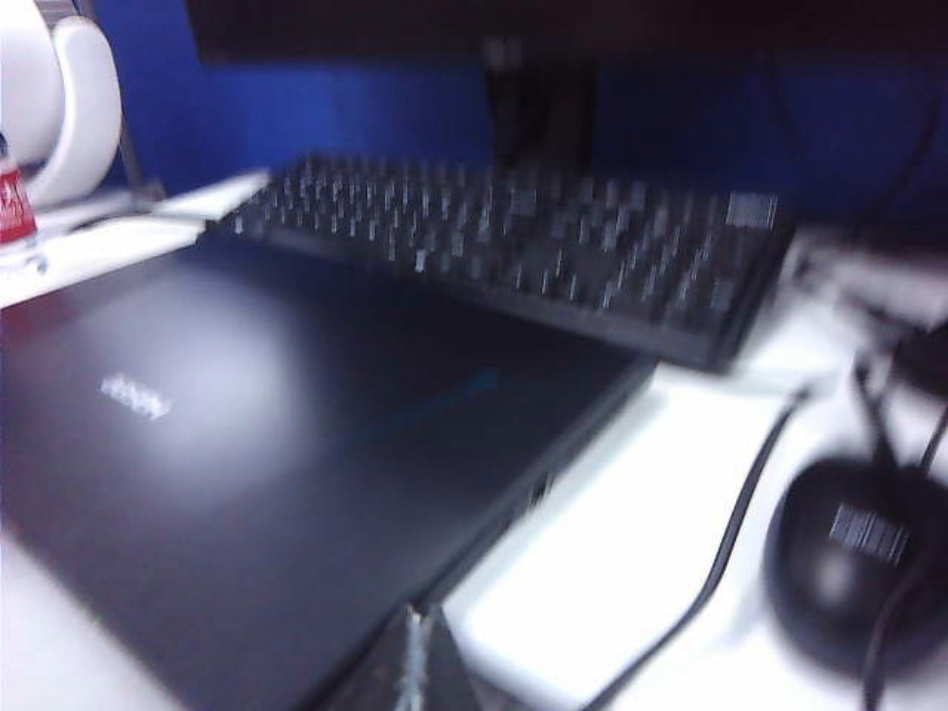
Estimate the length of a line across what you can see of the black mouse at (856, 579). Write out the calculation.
Real size: about 7.0 cm
Edges: (856, 461), (856, 673)
Apparent size = 673 - 461 = 212 px
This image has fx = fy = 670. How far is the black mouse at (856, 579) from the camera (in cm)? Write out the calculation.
Depth = focal length * real size / apparent size = 670 * 7.0 / 212 = 22.1 cm
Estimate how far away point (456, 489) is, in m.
0.245
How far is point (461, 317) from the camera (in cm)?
36.5
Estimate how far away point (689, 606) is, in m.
0.225
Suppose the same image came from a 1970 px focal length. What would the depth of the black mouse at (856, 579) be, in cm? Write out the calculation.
Depth = focal length * real size / apparent size = 1970 * 7.0 / 212 = 65.0 cm
